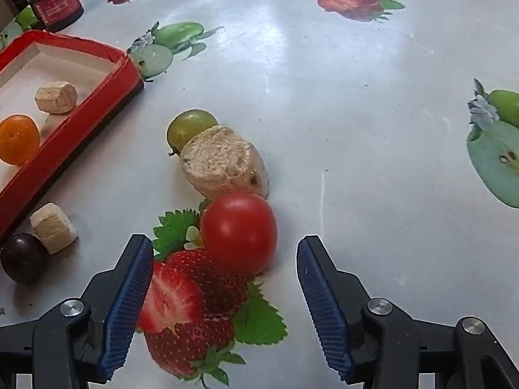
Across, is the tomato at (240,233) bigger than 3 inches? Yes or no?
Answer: No.
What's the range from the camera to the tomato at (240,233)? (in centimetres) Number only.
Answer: 13
